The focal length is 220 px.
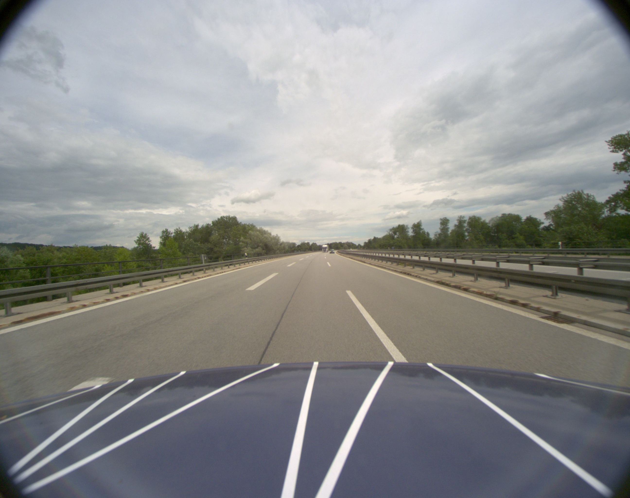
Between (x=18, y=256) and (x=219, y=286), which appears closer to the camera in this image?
(x=219, y=286)

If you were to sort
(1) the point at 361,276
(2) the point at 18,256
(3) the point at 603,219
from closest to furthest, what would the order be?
1. (1) the point at 361,276
2. (2) the point at 18,256
3. (3) the point at 603,219

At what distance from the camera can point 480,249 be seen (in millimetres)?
27228

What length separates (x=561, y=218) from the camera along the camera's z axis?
40.1 metres

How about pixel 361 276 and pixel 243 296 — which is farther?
pixel 361 276

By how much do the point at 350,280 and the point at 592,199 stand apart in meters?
49.8

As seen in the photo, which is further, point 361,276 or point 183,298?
point 361,276

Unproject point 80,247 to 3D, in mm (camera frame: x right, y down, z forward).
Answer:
(-61761, -902, 57934)

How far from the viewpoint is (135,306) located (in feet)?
22.3

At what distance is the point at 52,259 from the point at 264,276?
53501mm

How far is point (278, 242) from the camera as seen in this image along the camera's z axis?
59.4 m

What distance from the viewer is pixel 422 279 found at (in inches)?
423

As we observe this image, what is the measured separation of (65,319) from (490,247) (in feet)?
116

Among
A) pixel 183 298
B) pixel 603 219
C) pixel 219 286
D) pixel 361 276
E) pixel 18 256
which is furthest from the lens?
pixel 603 219

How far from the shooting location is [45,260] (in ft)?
133

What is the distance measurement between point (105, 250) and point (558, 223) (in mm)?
112681

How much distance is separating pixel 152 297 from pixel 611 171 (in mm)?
61706

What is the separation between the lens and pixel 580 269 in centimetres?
581

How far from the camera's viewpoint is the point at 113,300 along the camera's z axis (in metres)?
7.49

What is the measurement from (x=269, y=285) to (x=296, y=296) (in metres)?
2.85

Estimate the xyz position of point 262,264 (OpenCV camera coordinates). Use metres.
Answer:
(-5.68, 1.42, 23.57)

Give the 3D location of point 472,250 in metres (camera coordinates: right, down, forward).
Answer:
(20.30, -0.08, 28.69)

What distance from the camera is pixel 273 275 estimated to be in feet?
46.3
